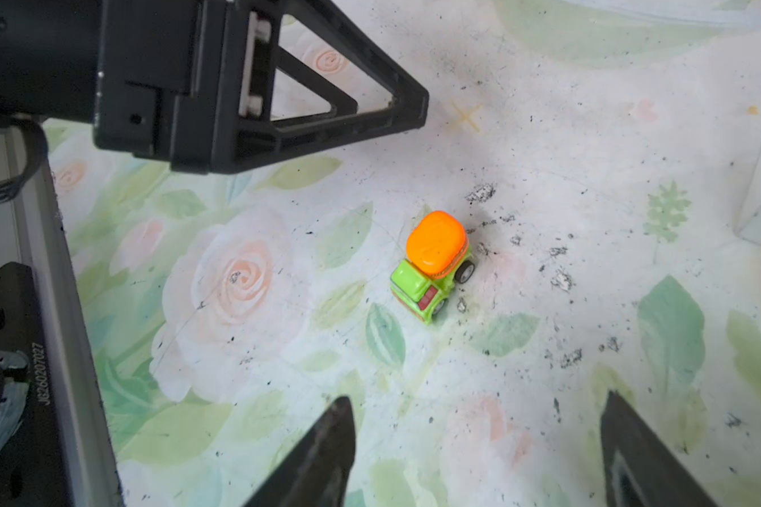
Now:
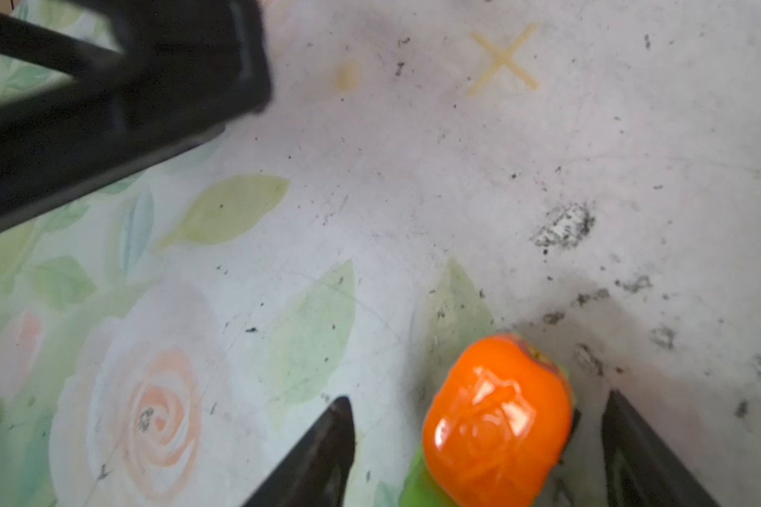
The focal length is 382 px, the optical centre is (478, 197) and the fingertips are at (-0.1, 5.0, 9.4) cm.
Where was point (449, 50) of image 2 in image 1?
[439, 108]
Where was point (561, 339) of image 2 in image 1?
[472, 240]
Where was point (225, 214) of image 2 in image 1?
[300, 174]
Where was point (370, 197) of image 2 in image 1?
[387, 172]
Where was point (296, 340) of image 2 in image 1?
[335, 238]
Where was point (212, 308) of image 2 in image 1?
[286, 221]
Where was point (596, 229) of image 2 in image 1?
[495, 195]
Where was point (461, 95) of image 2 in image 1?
[442, 130]
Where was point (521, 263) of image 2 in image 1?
[459, 207]
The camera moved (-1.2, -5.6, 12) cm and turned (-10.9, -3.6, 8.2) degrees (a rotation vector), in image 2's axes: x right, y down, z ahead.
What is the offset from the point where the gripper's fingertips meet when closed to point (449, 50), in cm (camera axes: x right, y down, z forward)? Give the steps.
Match in image 1: (439, 108)
Lens distortion: small, but non-square pixels can throw off triangulation
Estimated depth ≈ 14.0 cm
Right of the camera ≈ -1.0 cm
Down from the camera ≈ -5.0 cm
Offset = (right, down, depth) − fingertips = (-1.0, -5.0, 14.0) − (-0.1, 5.0, 9.4) = (-0.9, -10.0, 4.6) cm
Is that point where the fingertips would close? no
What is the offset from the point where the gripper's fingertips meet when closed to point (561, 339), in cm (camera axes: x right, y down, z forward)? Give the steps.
Match in image 1: (472, 240)
Lens distortion: small
Without the rotation = (472, 240) rotated by (10.9, 3.6, -8.2) degrees = (497, 166)
Parallax in y = 166 − 339 = -173 px
Pixels from centre = 166 − 197 = -31 px
Depth = (focal length × move down − pixels from centre × move ahead) ÷ parallax = (382 × (-5.6) − (-31) × 12) ÷ (-173) = (-2139.2 − (-372)) ÷ (-173) = -1767.2 ÷ (-173) = 10.2 cm
Right of the camera ≈ 2.2 cm
Down from the camera ≈ 3.5 cm
Offset = (right, down, depth) − fingertips = (2.2, 3.5, 10.2) − (-0.1, 5.0, 9.4) = (2.3, -1.5, 0.8) cm
Is that point where the fingertips would close? maybe
